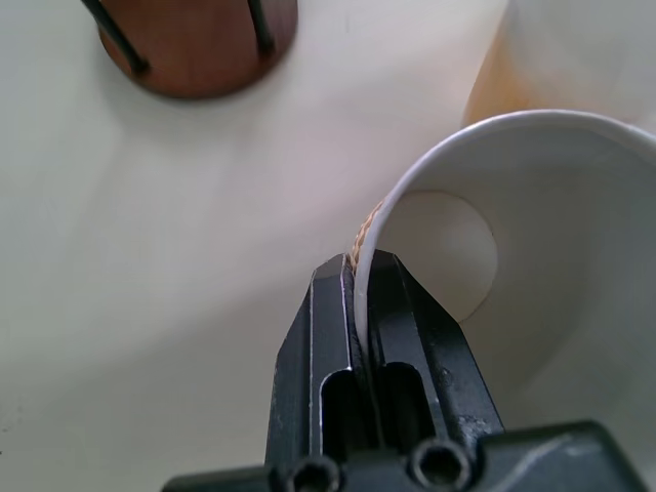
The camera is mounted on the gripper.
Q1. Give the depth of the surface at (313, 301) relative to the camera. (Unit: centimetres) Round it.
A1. The surface at (313, 301) sits about 7cm away.

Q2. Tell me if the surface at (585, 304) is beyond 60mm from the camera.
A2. Yes

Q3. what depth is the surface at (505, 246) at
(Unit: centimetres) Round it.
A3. About 12cm from the camera.

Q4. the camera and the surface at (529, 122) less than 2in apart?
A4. No

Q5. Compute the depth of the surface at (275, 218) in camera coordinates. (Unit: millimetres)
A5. Maybe 181mm.

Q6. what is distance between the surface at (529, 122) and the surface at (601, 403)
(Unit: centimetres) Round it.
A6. roughly 7cm

